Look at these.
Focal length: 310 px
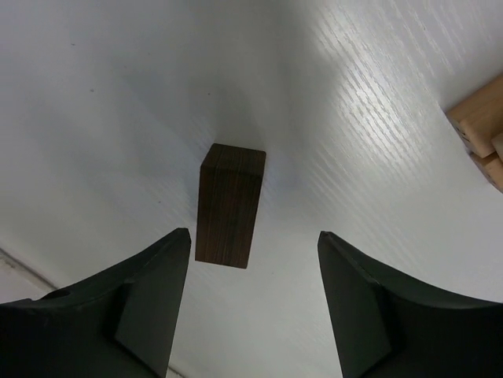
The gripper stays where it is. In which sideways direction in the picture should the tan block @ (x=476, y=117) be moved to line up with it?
left
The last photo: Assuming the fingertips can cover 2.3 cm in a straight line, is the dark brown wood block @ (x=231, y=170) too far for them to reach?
yes
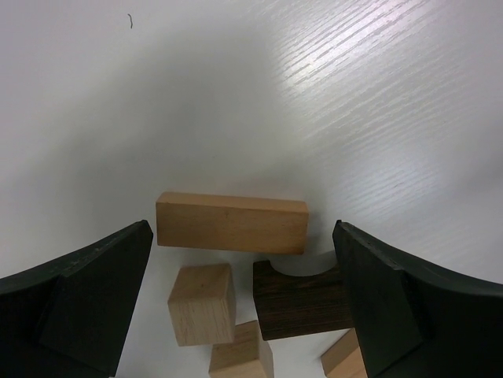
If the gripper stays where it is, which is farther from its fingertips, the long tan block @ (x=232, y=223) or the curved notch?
the curved notch
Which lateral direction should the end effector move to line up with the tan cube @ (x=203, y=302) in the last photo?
left
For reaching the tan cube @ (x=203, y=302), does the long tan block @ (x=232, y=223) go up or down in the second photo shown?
down
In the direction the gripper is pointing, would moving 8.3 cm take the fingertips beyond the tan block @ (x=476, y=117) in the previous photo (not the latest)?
yes
